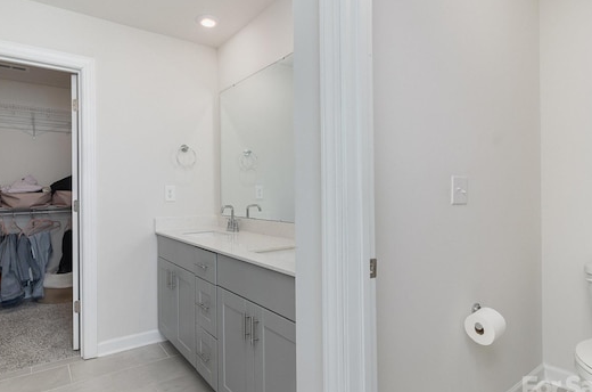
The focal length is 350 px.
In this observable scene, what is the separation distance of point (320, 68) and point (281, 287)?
0.78m

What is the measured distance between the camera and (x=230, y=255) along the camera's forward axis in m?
1.61

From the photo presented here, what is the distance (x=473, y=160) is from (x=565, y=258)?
3.14 ft

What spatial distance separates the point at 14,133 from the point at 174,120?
7.74 ft

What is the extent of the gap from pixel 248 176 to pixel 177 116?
77 cm

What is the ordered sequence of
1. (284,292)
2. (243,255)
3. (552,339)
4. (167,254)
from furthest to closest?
(167,254) → (552,339) → (243,255) → (284,292)

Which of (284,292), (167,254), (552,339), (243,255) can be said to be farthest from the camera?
(167,254)

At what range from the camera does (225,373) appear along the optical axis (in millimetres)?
1677

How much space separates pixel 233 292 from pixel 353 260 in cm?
83

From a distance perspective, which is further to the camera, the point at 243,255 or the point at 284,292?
the point at 243,255

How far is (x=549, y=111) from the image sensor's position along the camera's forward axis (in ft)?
6.52

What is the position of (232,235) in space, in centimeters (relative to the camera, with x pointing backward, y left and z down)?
(-248, 46, 28)

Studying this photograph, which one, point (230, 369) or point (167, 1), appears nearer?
point (230, 369)

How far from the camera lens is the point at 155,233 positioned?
8.51ft

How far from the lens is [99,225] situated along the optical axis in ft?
7.71

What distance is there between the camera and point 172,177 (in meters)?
2.70

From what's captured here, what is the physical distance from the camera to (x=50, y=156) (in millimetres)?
3894

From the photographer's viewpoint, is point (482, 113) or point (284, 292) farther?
point (482, 113)

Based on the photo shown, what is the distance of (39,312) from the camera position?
10.4 ft

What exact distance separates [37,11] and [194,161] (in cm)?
138

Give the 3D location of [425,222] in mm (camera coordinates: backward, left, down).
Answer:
(-1281, -460, 97)

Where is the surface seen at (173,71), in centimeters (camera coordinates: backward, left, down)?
(-271, 97, -98)

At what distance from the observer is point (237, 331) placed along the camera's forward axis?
5.21 ft
